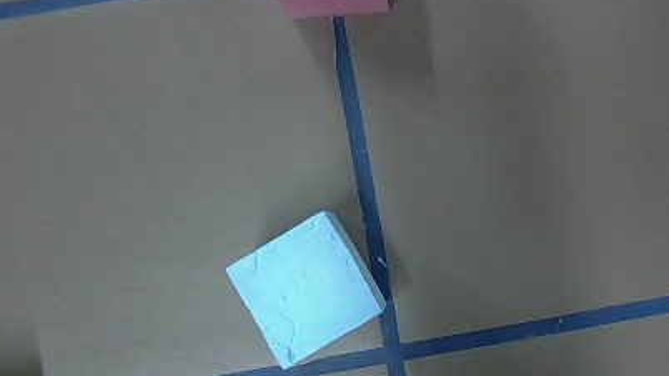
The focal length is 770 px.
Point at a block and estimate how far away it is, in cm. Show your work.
Location: (305, 286)
Opposite edges: (254, 319), (360, 258)
Size in pixels = √((360 − 254)² + (319 − 258)²) = 122 px
Physical size ≈ 6.2 cm
Depth = focal length × physical size ÷ size in pixels = 770 × 6.2 ÷ 122 = 39.1 cm
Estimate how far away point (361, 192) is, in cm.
45.8
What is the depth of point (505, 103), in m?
0.459
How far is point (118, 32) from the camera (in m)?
0.456
